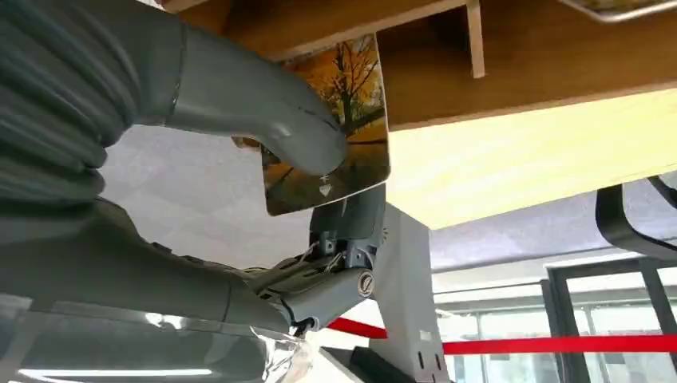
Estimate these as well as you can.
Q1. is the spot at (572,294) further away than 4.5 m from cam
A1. No

